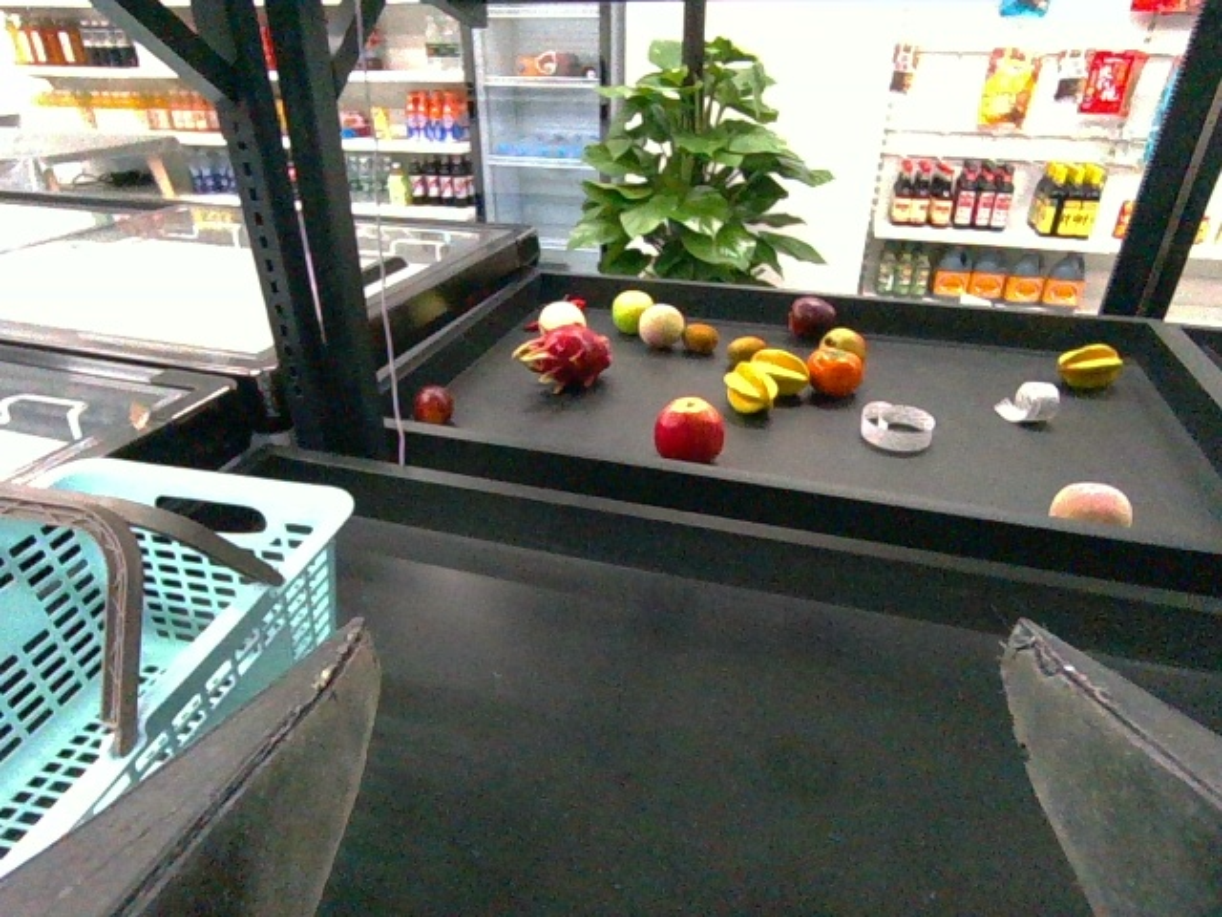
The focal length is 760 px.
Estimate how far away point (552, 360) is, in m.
1.19
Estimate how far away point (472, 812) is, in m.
0.58
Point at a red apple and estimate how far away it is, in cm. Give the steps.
Pixel: (688, 430)
Opposite edges: (656, 424), (724, 433)
Span in the image = √((724 − 656)² + (433 − 424)²) = 69 px
Real span ≈ 9.1 cm
Depth = focal length × real span ÷ span in the image = 760 × 9.1 ÷ 69 = 100.2 cm
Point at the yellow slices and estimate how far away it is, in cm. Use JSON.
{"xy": [764, 379], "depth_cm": 114.1}
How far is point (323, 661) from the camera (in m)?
0.09
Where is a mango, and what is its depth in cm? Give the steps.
Pixel: (1089, 365)
Opposite edges: (1083, 345), (1097, 391)
Span in the image = √((1097 − 1083)² + (391 − 345)²) = 48 px
Real span ≈ 7.7 cm
Depth = focal length × real span ÷ span in the image = 760 × 7.7 ÷ 48 = 121.9 cm
